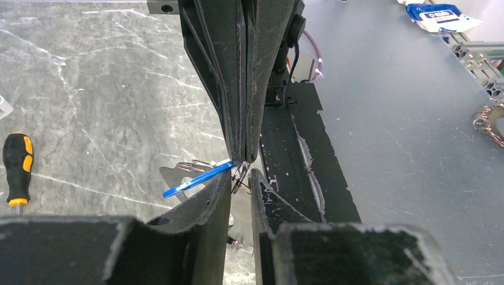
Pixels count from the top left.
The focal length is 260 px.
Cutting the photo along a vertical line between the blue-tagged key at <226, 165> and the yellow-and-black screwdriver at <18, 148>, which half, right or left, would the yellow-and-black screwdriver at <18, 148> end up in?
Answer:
left
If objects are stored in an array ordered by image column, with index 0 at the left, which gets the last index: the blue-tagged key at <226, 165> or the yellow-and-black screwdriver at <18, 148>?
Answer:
the blue-tagged key
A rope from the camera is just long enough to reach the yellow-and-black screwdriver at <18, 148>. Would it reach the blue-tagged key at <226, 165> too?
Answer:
yes
